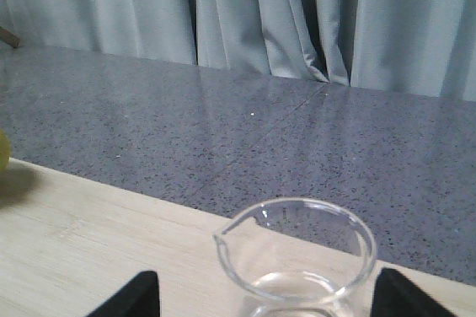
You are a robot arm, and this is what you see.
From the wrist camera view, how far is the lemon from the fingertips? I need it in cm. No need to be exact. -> 22 cm.
